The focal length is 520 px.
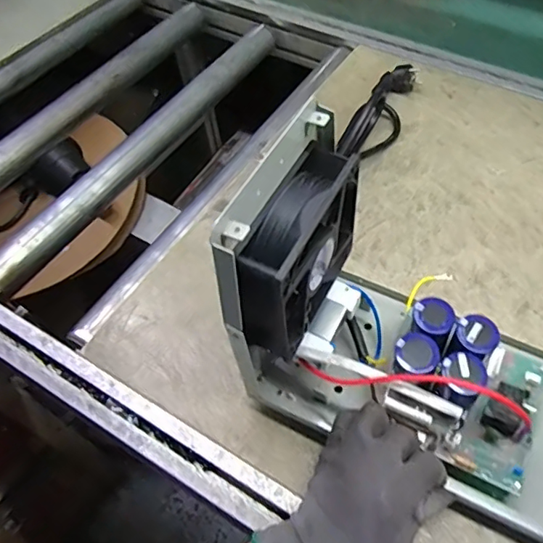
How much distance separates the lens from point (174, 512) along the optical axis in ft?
3.885

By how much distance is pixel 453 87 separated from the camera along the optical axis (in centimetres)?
72.2

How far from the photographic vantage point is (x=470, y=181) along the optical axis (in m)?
0.617

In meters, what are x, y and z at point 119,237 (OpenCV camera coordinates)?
(-0.254, -0.061, 0.914)

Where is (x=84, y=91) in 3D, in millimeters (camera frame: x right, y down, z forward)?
(-281, -276, 806)

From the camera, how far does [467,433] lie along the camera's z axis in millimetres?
425

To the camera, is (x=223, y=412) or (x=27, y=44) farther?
(x=27, y=44)

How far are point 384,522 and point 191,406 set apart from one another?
208 mm

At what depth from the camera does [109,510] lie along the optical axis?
128.5 cm

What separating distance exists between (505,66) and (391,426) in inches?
24.84

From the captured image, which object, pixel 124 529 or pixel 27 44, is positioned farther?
pixel 124 529

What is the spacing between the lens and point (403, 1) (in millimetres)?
870

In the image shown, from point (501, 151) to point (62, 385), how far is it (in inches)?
22.32

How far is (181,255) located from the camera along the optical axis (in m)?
0.592

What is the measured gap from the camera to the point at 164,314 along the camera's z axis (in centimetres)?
55.2

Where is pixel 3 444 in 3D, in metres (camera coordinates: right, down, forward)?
(-0.420, 0.270, 0.901)

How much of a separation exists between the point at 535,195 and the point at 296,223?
40.1 centimetres

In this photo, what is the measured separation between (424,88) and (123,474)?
1021 millimetres

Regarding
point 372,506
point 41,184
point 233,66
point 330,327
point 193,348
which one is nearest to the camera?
point 372,506

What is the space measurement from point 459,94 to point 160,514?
1.030m

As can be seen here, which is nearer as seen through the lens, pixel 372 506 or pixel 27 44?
pixel 372 506

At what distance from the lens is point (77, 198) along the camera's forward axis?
68.0cm

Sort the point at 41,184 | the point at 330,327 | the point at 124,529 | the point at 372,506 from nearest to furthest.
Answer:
the point at 372,506
the point at 330,327
the point at 41,184
the point at 124,529
